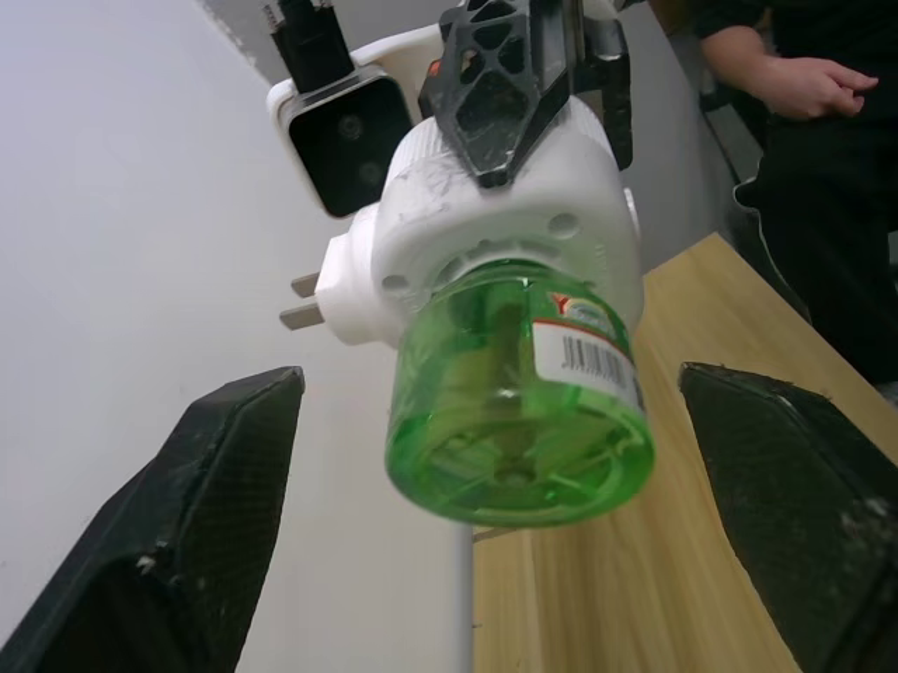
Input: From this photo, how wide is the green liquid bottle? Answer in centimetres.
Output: 3.9 centimeters
